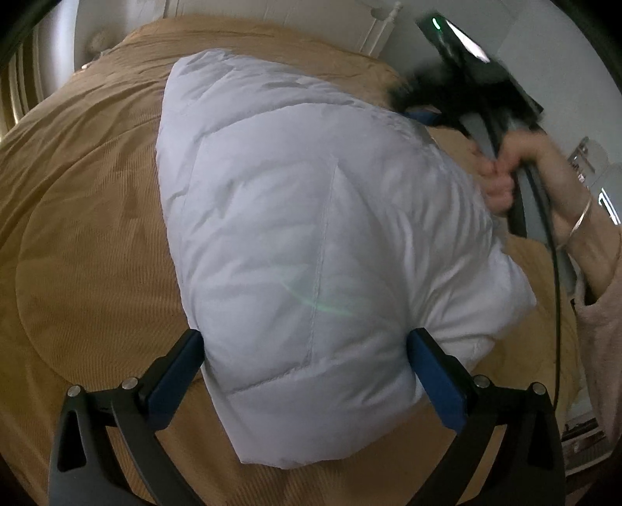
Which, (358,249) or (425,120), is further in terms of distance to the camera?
(425,120)

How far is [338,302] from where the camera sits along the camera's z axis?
0.09m

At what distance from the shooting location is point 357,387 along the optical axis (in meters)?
0.09

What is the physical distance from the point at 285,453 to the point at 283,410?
30 millimetres

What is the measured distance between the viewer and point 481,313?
0.11 meters

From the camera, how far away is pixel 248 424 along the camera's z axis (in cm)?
9.3

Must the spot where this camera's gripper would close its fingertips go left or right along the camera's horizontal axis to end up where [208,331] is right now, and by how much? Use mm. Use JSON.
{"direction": "left", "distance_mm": 44}

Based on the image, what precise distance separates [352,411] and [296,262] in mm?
68

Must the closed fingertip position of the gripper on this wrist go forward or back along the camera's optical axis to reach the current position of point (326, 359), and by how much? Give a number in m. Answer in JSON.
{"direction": "back", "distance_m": 0.044}

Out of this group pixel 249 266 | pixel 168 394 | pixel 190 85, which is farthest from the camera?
pixel 190 85

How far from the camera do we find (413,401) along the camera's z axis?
0.10 meters

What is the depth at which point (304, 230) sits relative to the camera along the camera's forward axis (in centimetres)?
9.9

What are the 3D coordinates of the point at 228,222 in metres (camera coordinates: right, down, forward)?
(-0.035, -0.018, 0.105)

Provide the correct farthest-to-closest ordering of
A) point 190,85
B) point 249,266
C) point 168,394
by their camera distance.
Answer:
point 190,85, point 249,266, point 168,394

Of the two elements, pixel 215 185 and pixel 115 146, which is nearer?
pixel 215 185

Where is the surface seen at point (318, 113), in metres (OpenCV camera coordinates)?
(0.008, -0.091, 0.127)

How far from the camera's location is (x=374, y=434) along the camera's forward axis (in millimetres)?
97

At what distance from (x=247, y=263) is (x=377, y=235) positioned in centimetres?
5.9

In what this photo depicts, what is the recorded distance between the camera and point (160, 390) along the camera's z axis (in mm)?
65

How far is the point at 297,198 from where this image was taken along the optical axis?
10.3 centimetres

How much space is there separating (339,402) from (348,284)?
5.0cm

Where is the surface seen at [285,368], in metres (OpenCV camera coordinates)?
(-0.008, 0.041, 0.087)

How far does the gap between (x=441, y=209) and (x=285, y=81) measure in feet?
0.49

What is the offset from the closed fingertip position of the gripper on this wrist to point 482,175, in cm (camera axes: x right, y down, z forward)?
(17.6, -12.1, 5.0)

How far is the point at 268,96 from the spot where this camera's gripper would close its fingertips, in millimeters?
149

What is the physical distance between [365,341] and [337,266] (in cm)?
3.2
